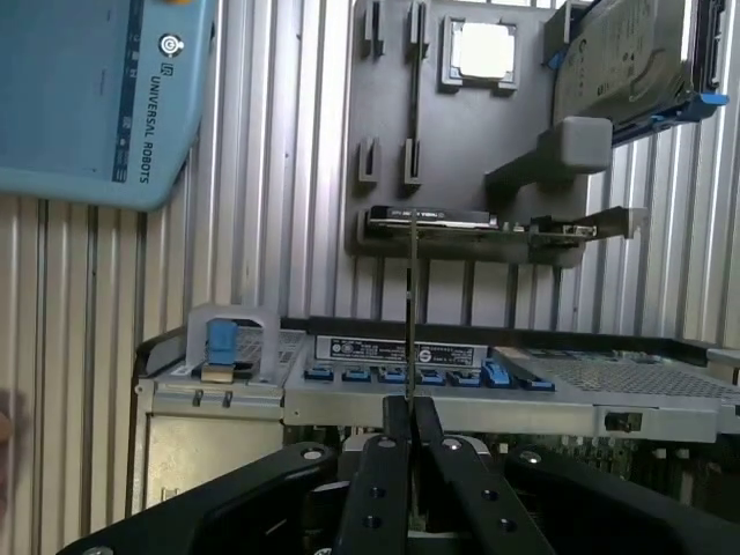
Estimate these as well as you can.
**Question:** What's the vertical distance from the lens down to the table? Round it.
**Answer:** 39 centimetres

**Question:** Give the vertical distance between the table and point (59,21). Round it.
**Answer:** 3 centimetres

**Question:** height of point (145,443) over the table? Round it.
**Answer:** 17 centimetres

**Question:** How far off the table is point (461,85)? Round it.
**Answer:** 2 centimetres

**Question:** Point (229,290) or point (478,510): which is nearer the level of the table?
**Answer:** point (229,290)

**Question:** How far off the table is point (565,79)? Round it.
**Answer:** 3 centimetres

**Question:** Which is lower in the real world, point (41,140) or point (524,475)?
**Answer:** point (41,140)

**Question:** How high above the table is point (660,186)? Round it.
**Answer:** 0 centimetres

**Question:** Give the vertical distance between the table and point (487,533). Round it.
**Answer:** 32 centimetres

